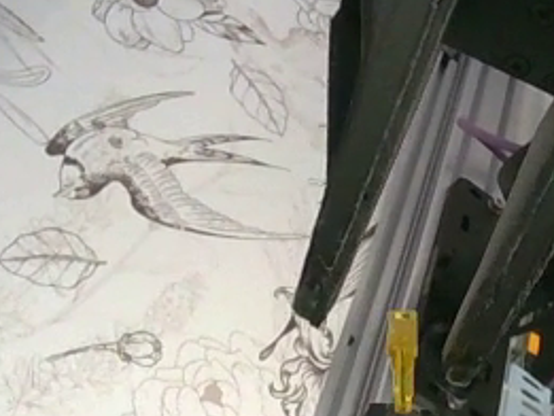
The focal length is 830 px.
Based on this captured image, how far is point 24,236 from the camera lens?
41.9cm

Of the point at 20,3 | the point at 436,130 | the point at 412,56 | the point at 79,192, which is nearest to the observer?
the point at 412,56

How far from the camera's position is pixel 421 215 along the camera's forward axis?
0.567 metres

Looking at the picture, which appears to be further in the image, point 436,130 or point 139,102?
point 436,130

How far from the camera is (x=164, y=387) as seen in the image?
0.408m

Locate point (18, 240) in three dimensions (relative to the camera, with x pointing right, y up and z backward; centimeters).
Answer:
(-12.0, -1.7, -41.7)

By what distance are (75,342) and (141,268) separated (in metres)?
0.057

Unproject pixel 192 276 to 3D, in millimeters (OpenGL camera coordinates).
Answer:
(-44, -37, -452)

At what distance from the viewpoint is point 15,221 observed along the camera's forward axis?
1.385 ft

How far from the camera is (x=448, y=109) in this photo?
65.8cm

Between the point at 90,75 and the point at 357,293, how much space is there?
0.639 ft

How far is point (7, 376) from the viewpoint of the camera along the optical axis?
376mm

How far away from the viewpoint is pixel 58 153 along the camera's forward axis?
1.497 ft

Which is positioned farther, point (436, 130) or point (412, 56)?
point (436, 130)

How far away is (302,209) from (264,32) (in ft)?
0.467

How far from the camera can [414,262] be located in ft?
1.761

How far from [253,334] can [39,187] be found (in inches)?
5.08

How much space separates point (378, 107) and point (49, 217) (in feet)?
1.068

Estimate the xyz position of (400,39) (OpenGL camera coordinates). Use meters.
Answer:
(0.019, 0.026, -0.131)

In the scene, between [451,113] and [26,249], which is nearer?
[26,249]

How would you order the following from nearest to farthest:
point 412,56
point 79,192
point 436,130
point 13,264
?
1. point 412,56
2. point 13,264
3. point 79,192
4. point 436,130

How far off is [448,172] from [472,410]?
193 mm

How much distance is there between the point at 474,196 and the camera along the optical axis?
0.568 metres
